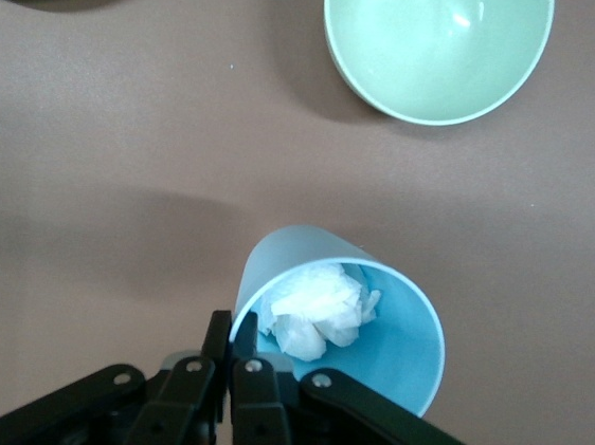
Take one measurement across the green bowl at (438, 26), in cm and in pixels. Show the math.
Physical span ≈ 13.2 cm
Edges: (325, 31), (550, 31)
Apparent span = 550 − 325 = 225 px
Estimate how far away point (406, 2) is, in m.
0.275
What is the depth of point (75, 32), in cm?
27.2
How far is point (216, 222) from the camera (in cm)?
29.4
